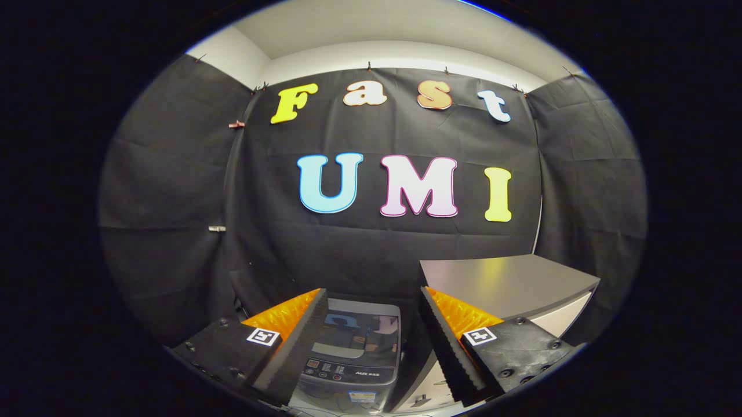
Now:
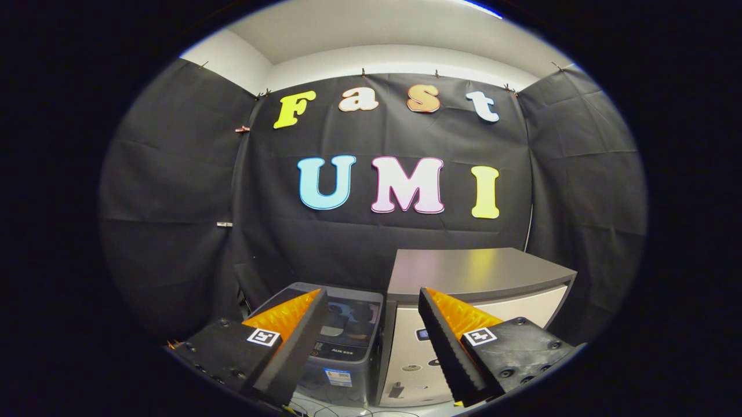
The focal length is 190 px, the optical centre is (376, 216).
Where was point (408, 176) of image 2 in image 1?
[420, 176]
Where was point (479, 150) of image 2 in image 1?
[491, 150]
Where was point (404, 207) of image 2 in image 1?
[416, 210]
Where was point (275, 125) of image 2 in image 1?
[272, 120]
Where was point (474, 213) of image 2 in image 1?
[487, 216]
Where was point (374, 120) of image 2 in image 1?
[382, 115]
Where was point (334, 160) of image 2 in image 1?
[338, 158]
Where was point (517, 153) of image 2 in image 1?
[528, 155]
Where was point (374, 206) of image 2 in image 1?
[384, 209]
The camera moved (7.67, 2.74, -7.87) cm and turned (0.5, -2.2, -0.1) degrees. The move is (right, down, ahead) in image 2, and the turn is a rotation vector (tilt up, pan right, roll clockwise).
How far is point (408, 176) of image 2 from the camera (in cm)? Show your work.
Same point in image 1: (420, 176)
Lens distortion: too large to triangulate
Depth by eye ≈ 91.0 cm
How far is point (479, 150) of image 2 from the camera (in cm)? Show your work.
Same point in image 1: (491, 150)
Lens distortion: too large to triangulate
Depth by eye ≈ 85.2 cm
